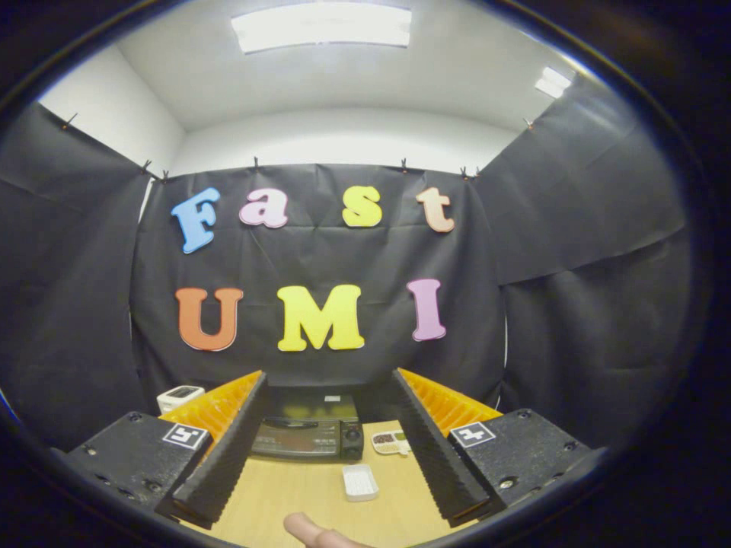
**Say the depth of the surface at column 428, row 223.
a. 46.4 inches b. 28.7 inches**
a

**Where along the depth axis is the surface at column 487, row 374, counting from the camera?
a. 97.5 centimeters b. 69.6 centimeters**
a

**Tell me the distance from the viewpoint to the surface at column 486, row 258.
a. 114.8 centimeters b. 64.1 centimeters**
a

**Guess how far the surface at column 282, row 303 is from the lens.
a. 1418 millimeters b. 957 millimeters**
b

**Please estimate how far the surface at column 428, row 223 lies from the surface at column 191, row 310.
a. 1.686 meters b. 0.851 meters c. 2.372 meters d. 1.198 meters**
d

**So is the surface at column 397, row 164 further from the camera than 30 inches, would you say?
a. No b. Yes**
b

